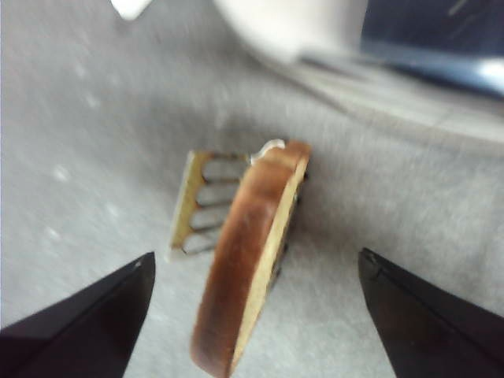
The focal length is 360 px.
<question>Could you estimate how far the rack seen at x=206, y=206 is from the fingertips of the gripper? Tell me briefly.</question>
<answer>About 16.4 cm.</answer>
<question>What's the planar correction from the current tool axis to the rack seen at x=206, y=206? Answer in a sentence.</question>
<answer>The gripper should go 4.2 cm to the left and 4.3 cm down.</answer>
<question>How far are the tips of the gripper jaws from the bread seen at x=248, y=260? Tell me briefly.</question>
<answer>It measures 0.5 cm.</answer>
